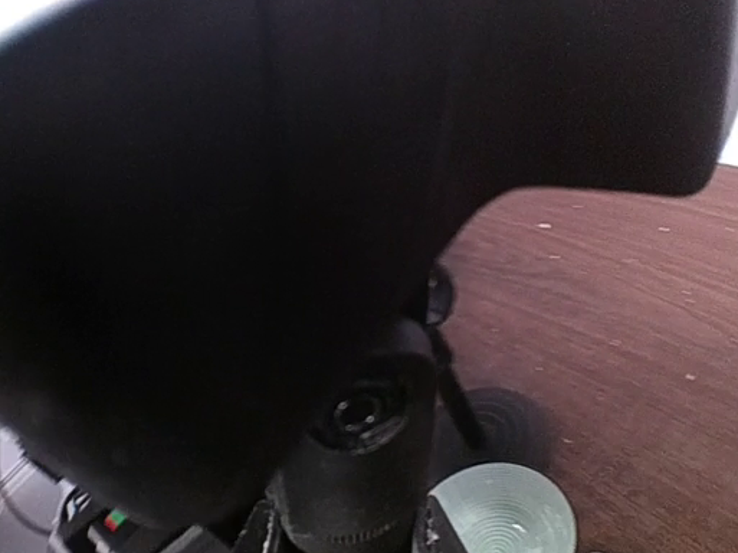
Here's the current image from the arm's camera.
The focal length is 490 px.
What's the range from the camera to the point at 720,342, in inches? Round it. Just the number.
13
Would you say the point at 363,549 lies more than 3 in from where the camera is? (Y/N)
N
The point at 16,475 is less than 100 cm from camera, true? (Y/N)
Y
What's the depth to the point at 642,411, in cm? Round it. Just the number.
33
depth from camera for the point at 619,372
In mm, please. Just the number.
363
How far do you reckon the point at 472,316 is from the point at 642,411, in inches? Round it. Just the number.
8
